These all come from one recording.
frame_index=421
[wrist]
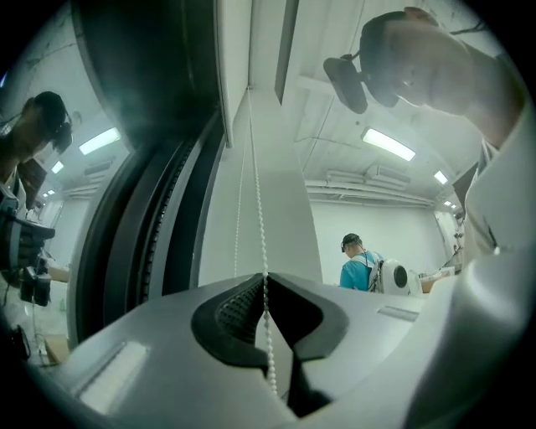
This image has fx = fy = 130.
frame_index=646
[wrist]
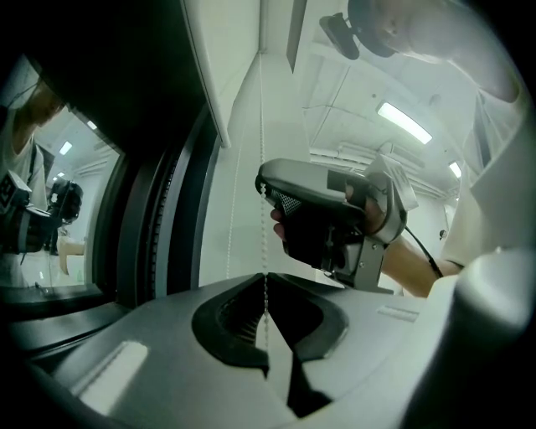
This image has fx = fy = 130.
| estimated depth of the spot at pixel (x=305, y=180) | 10.3 cm |
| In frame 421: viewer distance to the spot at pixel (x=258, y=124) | 43.9 cm |
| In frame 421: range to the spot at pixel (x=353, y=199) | 238.6 cm |
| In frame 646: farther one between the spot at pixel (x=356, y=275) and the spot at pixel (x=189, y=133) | the spot at pixel (x=189, y=133) |
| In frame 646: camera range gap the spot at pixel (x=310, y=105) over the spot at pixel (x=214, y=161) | 104.7 cm |
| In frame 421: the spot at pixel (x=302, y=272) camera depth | 21.5 cm |
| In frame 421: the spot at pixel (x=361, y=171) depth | 206.1 cm |
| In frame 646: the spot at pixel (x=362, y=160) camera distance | 172.9 cm |
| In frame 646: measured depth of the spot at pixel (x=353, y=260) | 10.1 cm |
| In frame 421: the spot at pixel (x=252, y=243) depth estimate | 23.4 cm |
